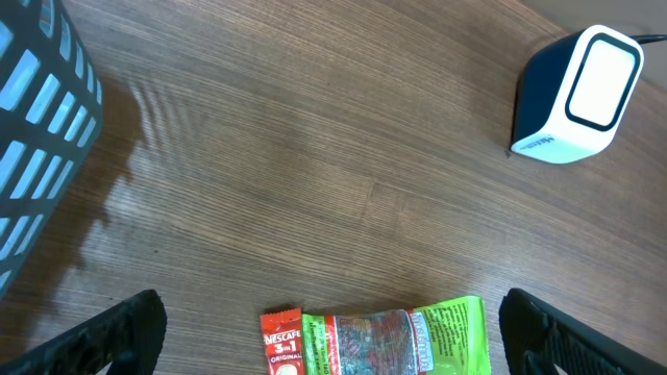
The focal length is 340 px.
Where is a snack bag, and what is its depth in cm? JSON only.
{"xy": [427, 340], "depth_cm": 28.6}
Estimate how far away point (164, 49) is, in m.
0.286
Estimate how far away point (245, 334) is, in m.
0.281
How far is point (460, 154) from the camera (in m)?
0.366
